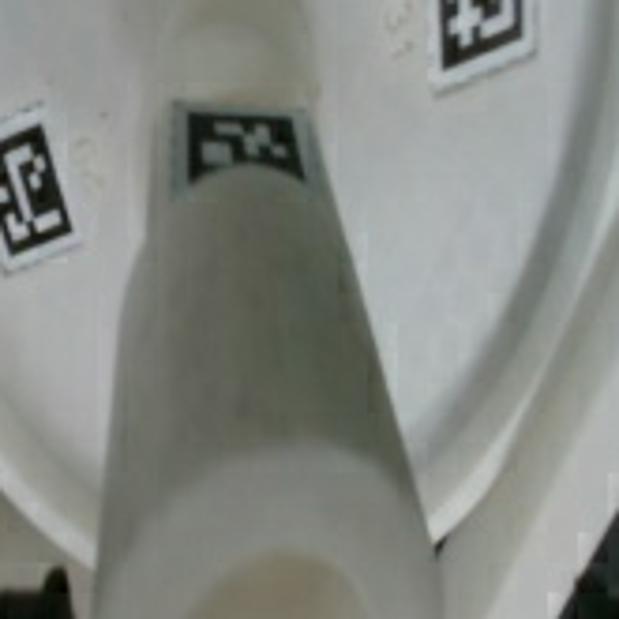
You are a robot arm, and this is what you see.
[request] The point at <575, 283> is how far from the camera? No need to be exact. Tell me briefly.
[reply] 6 inches, roughly.
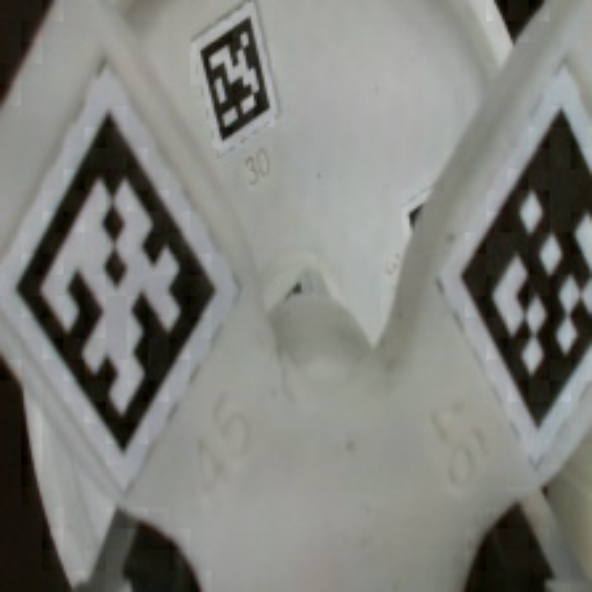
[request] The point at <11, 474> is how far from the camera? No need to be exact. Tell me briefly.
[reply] 7 inches, roughly.
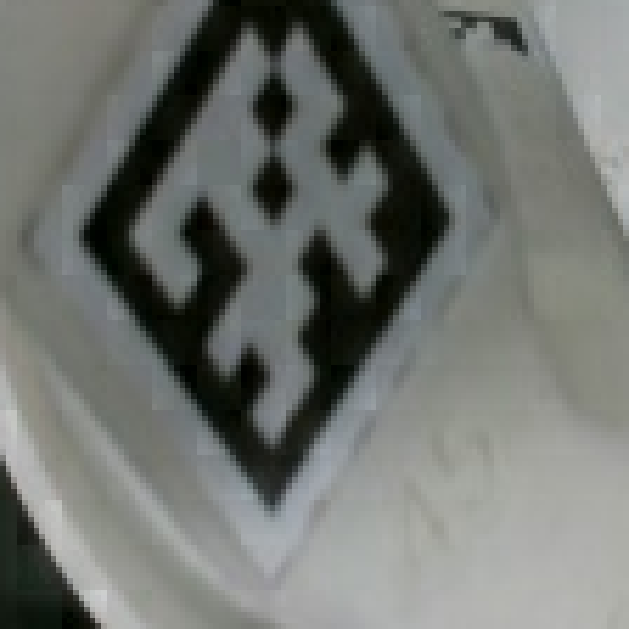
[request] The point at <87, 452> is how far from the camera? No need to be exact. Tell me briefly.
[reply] 8 inches, roughly.
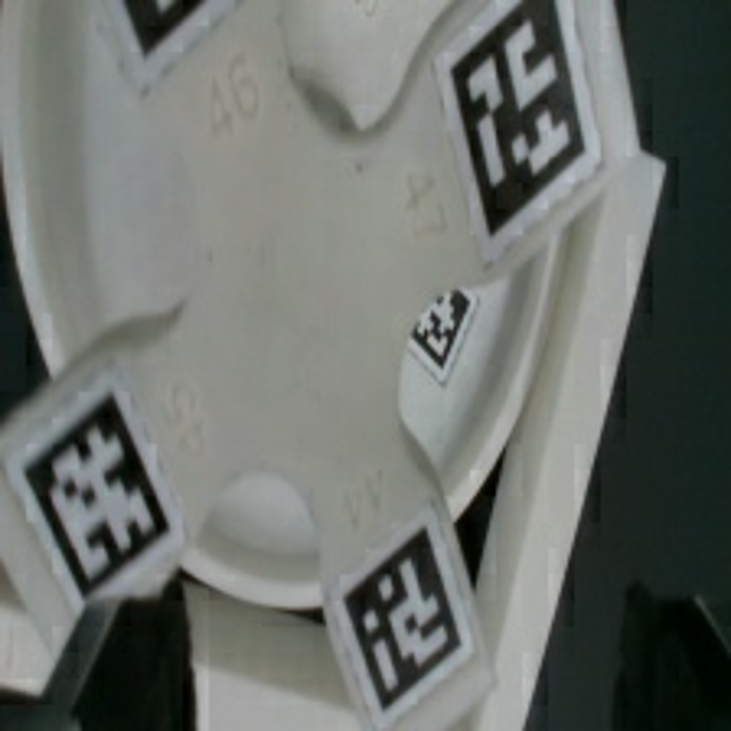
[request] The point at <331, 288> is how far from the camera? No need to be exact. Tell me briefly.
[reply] 4 inches, roughly.
